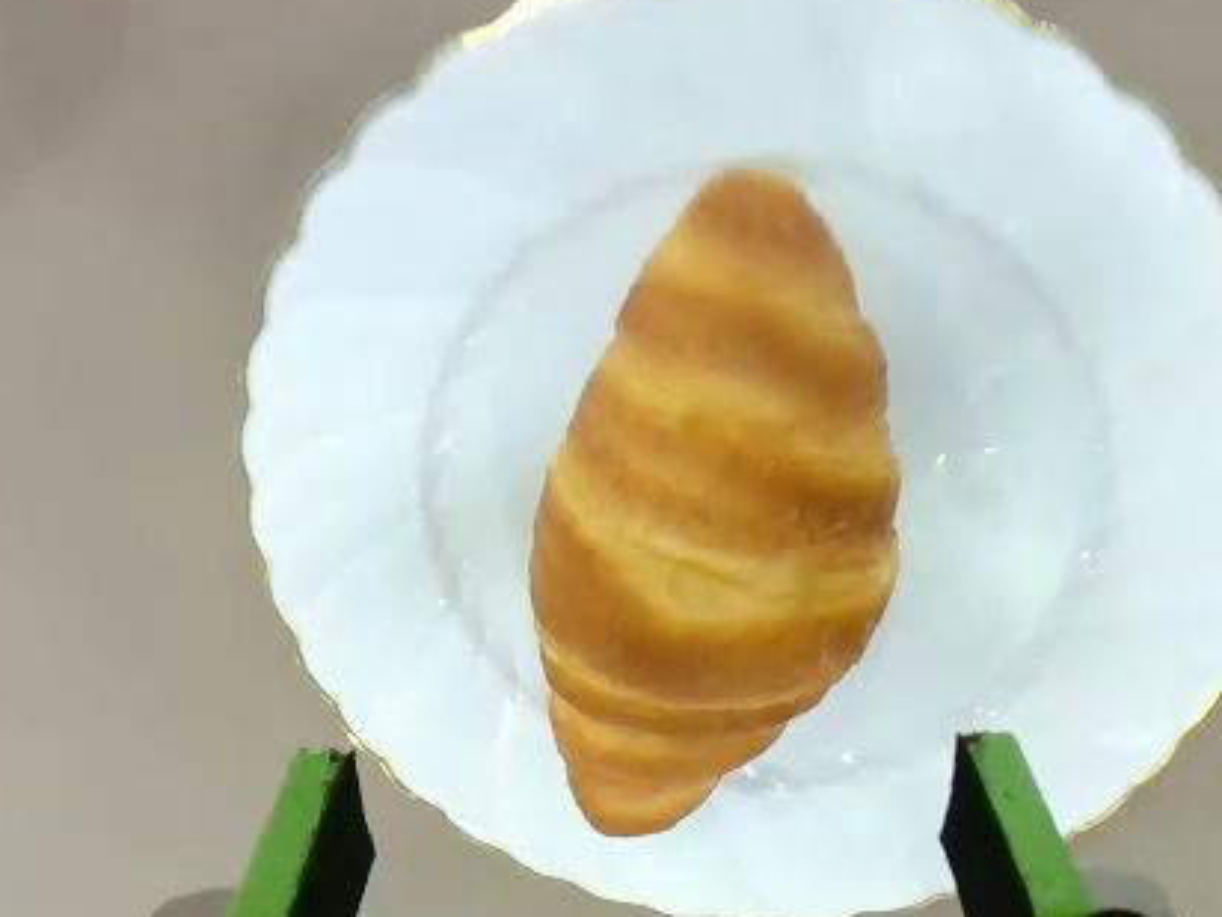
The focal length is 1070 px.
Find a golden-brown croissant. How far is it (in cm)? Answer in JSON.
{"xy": [722, 500], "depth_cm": 17.8}
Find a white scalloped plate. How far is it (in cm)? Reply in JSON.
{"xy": [1051, 336], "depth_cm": 19.2}
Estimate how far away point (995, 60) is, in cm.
17.0
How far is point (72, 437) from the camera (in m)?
0.24
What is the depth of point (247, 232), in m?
0.22
